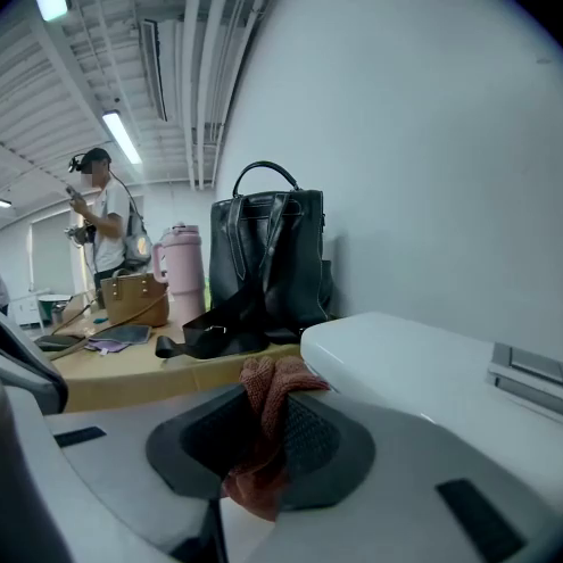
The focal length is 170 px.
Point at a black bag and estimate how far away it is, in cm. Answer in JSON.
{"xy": [270, 273], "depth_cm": 30.1}
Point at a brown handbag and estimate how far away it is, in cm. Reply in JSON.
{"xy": [133, 298], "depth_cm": 41.3}
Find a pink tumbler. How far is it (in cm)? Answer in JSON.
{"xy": [179, 246], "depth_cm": 36.0}
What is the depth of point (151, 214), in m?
3.094
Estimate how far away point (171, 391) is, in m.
0.223
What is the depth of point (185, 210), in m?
3.261
